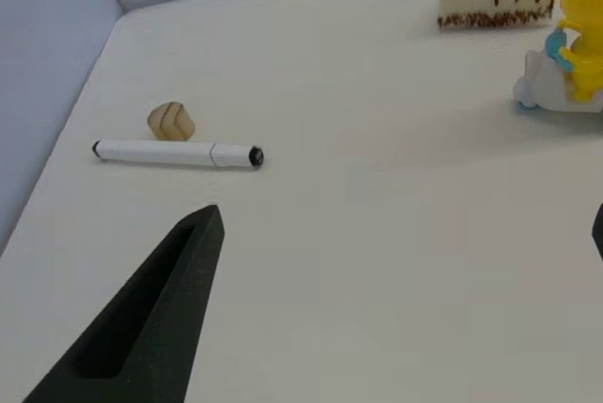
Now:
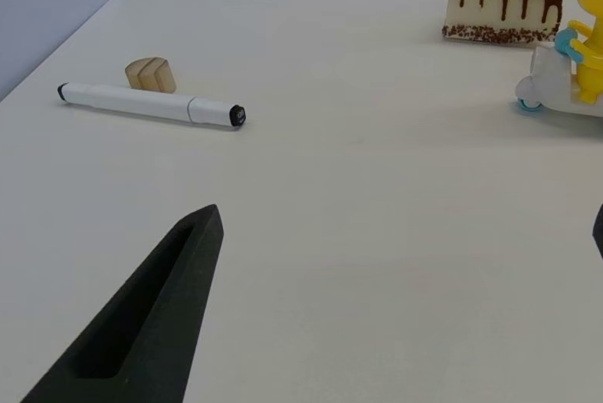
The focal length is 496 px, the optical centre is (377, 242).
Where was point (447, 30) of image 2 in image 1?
[442, 21]
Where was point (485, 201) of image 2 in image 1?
[491, 220]
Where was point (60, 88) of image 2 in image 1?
[95, 147]
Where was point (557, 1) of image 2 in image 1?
out of view
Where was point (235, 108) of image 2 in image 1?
[254, 150]
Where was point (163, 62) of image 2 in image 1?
[180, 107]
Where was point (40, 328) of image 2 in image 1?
hidden
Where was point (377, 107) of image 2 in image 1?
[383, 124]
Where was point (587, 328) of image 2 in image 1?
[588, 344]
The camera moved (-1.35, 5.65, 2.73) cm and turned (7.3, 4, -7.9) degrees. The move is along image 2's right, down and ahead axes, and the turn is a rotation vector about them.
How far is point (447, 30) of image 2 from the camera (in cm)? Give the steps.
Match in image 1: (442, 21)
Lens distortion: small
Without the rotation = (442, 21) rotated by (-7.3, -4, 7.9) degrees = (429, 102)
Shift in y = 102 - 30 = 72 px
Pixels from centre = 102 - 242 = -140 px
Depth = (focal length * move down - pixels from centre * move ahead) / shift = (496 * 5.65 - (-140) * 2.73) / 72 = (2802.4 - (-382.2)) / 72 = 3184.6 / 72 = 44.2 cm
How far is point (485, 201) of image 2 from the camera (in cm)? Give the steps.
Match in image 1: (491, 220)
Lens distortion: small
Without the rotation = (491, 220) rotated by (-7.3, -4, 7.9) degrees = (453, 296)
Shift in y = 296 - 201 = 95 px
Pixels from centre = 296 - 242 = 54 px
Depth = (focal length * move down - pixels from centre * move ahead) / shift = (496 * 5.65 - 54 * 2.73) / 95 = (2802.4 - 147.42) / 95 = 2654.98 / 95 = 27.9 cm
